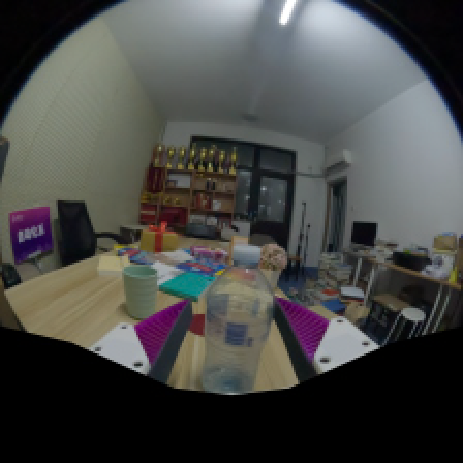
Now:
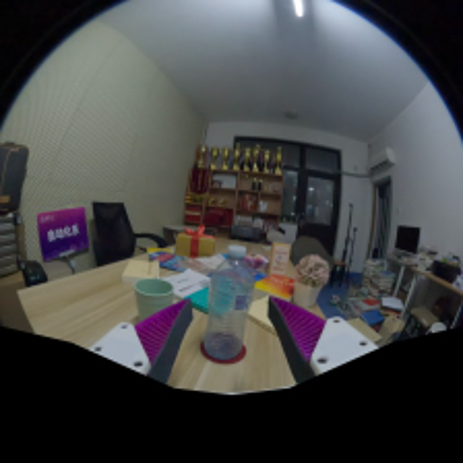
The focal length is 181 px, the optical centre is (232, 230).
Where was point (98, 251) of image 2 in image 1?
[62, 251]
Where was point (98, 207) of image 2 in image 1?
[62, 206]
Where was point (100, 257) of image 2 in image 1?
[64, 257]
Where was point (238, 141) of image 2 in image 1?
[195, 141]
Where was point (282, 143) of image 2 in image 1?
[237, 144]
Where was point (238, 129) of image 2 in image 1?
[196, 129]
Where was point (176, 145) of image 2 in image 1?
[135, 144]
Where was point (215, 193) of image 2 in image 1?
[170, 192]
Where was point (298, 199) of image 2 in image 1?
[251, 198]
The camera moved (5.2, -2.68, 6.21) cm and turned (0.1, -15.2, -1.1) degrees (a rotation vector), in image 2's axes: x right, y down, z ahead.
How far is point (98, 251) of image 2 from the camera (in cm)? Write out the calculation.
Match in image 1: (62, 251)
Lens distortion: too large to triangulate
Estimated depth: about 122.3 cm
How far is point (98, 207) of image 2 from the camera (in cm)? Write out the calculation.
Match in image 1: (62, 206)
Lens distortion: too large to triangulate
Estimated depth: about 134.5 cm
